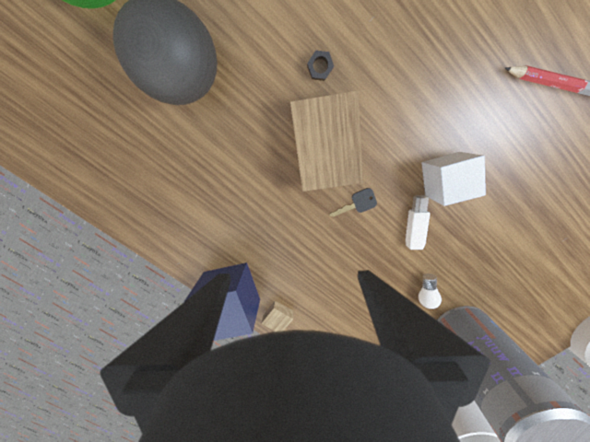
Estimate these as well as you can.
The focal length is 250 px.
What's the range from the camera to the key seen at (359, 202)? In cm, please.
24.9

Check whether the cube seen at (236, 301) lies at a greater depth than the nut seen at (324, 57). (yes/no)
yes

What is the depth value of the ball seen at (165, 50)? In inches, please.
6.0

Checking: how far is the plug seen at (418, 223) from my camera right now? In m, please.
0.246

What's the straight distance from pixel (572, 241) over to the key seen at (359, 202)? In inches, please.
9.3

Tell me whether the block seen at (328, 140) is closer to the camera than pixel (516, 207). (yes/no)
yes

